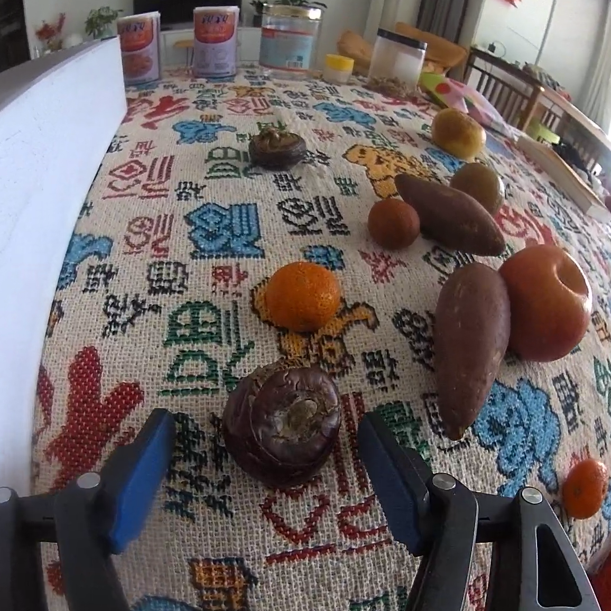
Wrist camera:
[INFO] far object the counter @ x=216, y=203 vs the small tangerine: the counter
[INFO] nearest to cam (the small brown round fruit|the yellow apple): the small brown round fruit
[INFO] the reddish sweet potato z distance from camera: 11.6 cm
